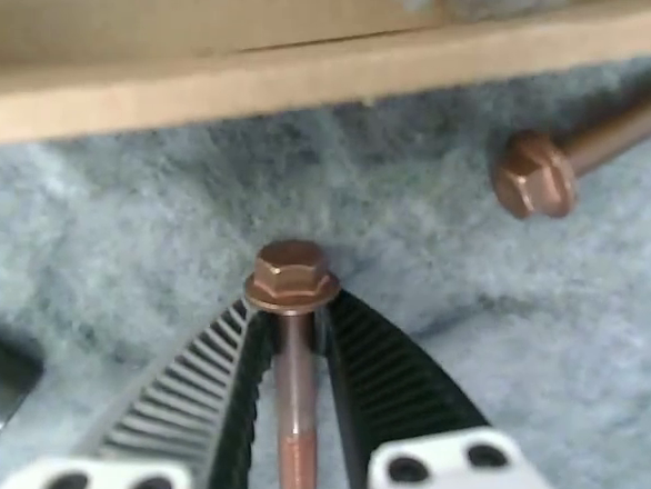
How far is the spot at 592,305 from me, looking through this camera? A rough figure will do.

4 inches

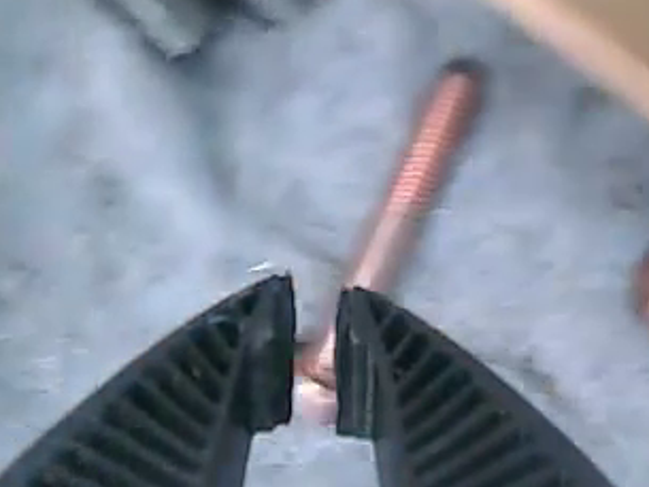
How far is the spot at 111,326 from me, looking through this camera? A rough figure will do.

8 inches

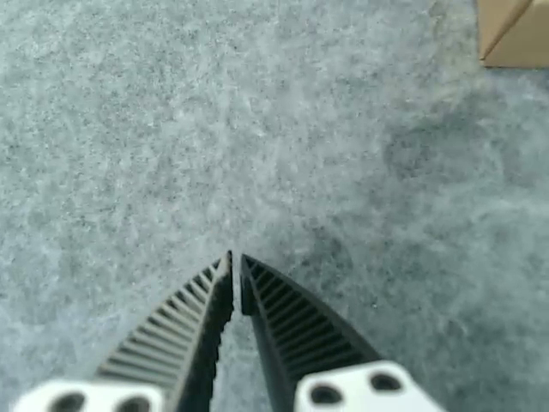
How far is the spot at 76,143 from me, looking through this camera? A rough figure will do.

6 inches

